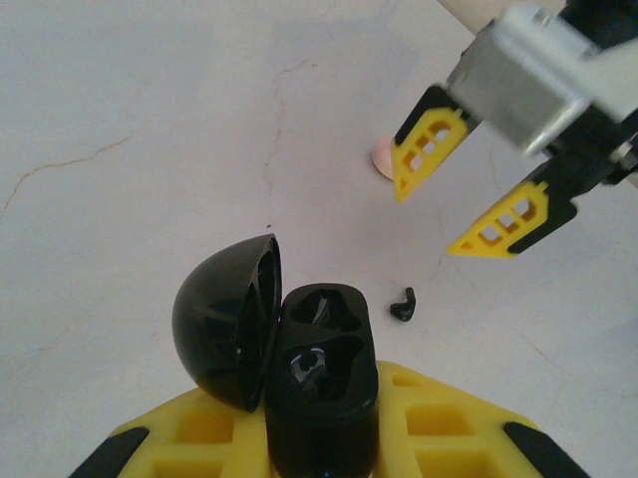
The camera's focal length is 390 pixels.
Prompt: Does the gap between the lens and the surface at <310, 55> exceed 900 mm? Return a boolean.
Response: False

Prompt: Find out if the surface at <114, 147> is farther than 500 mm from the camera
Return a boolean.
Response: False

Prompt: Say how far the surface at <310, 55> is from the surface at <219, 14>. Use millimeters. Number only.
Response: 104

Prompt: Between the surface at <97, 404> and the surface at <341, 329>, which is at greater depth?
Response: surface at <97, 404>

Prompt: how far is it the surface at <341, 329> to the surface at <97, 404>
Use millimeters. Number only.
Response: 162

